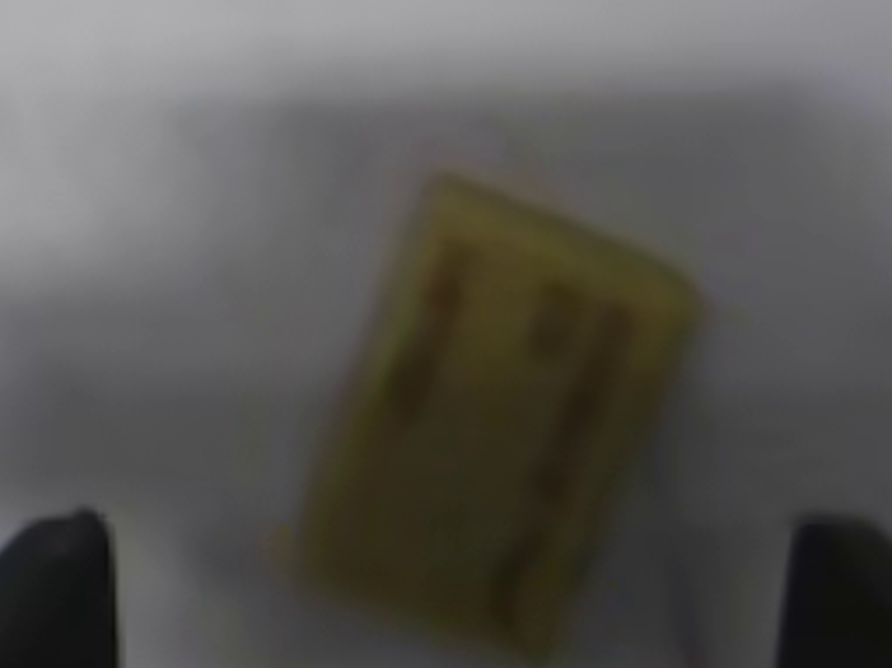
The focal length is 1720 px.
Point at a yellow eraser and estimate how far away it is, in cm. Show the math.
Position in the image: (501, 417)
Edge pixels: (416, 625), (573, 221)
Size in pixels = sqrt((573 - 416)^2 + (625 - 221)^2) = 433 px
True size ≈ 3.6 cm
Distance = focal length * true size / size in pixels = 1720 * 3.6 / 433 = 14.3 cm
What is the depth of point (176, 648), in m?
0.149
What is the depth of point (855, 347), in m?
0.141
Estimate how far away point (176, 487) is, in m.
0.146
